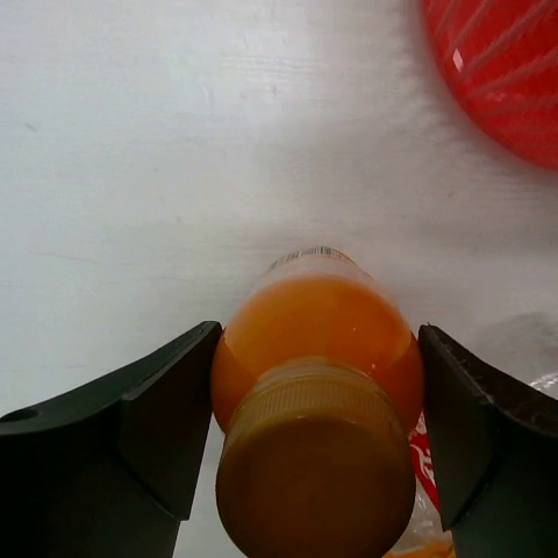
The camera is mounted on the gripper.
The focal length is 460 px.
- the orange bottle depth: 0.091 metres
